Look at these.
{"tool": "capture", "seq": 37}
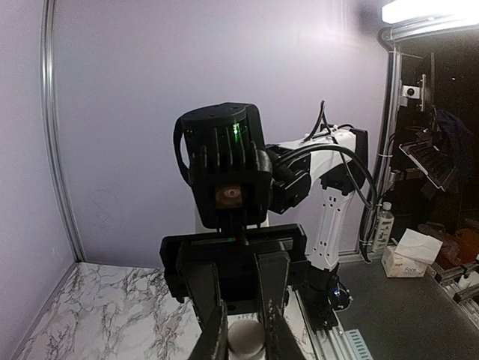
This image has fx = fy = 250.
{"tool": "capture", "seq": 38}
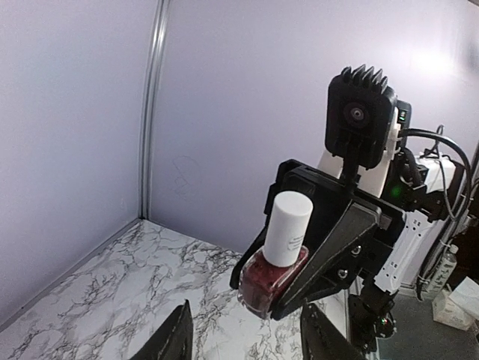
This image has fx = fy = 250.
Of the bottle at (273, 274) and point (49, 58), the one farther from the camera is point (49, 58).
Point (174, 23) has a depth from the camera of 64.8 cm.
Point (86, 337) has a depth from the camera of 38.7 cm.
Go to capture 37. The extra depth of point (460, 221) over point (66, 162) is 63.7 cm.
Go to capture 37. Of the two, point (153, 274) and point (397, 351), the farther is point (153, 274).
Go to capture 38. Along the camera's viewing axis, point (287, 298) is 10.6 cm out.
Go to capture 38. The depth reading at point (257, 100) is 66.4 cm.
